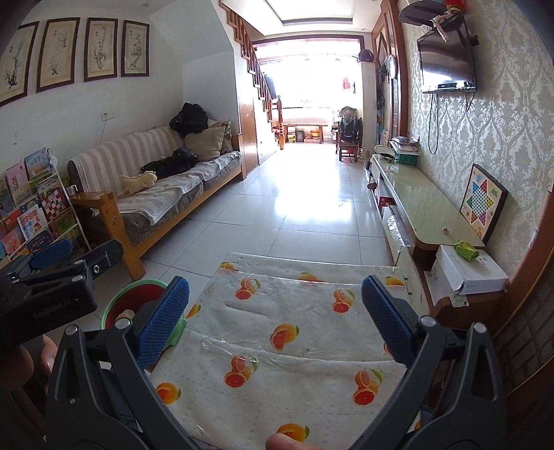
Q1. Pixel column 278, row 155 closer than 190 inches to the lens? Write 1 for yes and 0 for no.
A1. 1

Q2. what is distance of pixel column 414, row 103 to the camera
A2. 58.0 inches

Q3. Give me the depth of the bin seen at column 139, row 285.
A3. 19.4 inches

Q4. What's the range from the camera to pixel column 293, row 360?
A4. 13.7 inches

Q5. the depth at pixel column 389, row 95?
A5. 84.4 inches

Q6. How far from the bin seen at column 139, row 285 is pixel column 309, row 205?
A6. 63.8 inches

Q7. Compute the depth of pixel column 406, row 307 in camera coordinates.
A7. 3.2 inches

